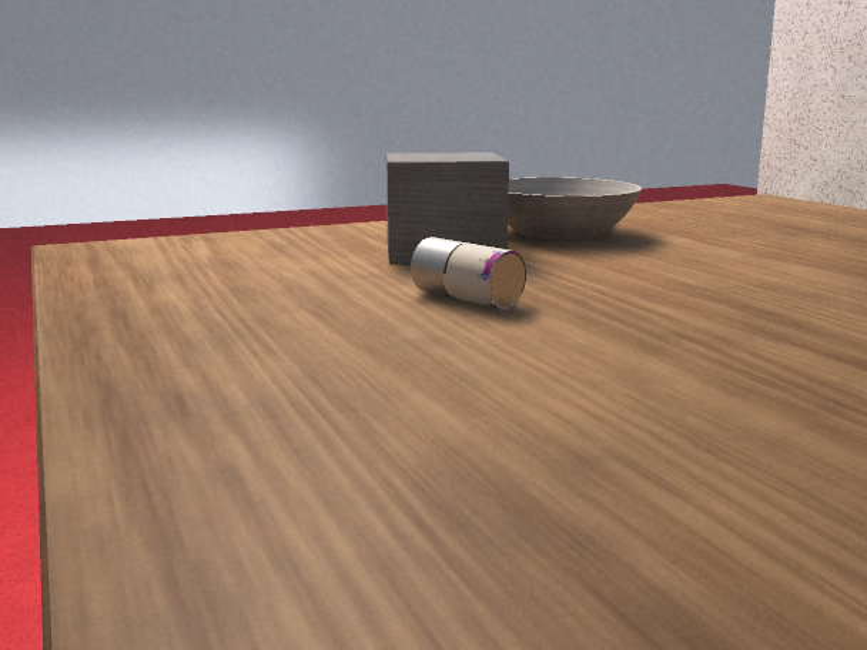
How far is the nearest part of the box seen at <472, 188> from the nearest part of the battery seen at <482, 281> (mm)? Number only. 67
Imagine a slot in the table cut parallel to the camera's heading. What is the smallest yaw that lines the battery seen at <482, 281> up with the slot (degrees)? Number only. 46
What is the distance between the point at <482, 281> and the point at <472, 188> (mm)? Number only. 135
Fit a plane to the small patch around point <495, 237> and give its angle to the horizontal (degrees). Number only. 90
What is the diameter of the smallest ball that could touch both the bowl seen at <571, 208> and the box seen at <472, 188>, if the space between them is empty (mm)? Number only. 6
